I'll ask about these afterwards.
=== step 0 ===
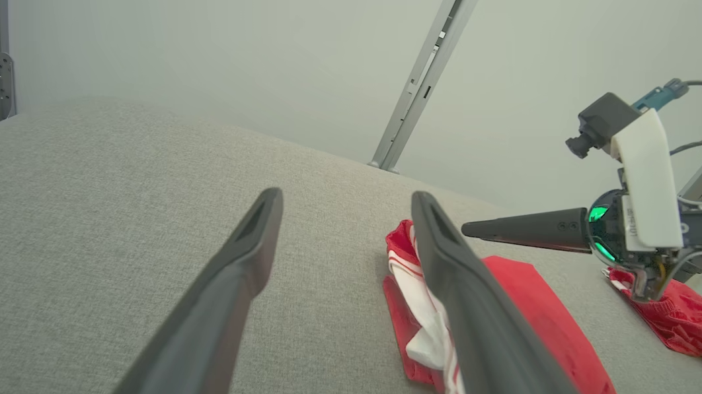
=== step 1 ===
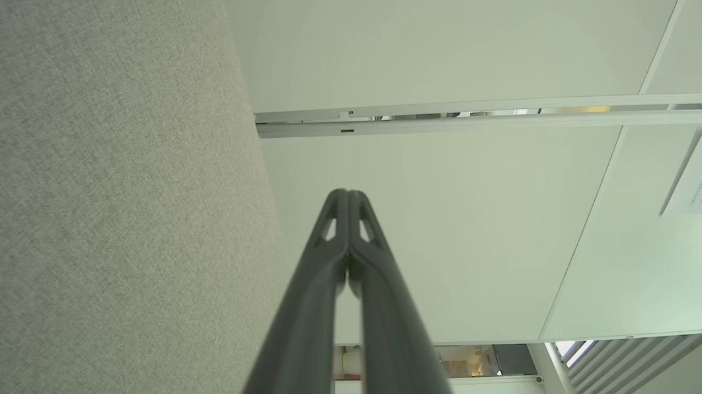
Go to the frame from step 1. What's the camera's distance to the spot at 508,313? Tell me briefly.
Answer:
1.229 meters, roughly.
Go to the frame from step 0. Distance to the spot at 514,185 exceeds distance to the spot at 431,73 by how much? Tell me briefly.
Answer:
0.195 meters behind.
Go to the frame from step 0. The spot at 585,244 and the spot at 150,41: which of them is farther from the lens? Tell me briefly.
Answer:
Farther: the spot at 150,41
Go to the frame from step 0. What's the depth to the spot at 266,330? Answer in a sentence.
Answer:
The camera is 0.239 meters from the spot at 266,330.
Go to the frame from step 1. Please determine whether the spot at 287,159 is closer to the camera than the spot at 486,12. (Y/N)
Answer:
N.
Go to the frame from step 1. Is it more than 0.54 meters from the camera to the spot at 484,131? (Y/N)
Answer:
Y.
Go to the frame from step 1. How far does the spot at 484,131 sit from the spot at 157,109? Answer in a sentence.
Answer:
It comes to 0.792 meters.
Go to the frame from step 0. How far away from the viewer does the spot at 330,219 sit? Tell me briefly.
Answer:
Roughly 0.373 meters from the viewpoint.
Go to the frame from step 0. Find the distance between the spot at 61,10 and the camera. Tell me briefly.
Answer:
Roughly 0.677 meters.
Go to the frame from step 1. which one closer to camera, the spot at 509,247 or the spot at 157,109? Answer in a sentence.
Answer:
The spot at 157,109 is closer to the camera.
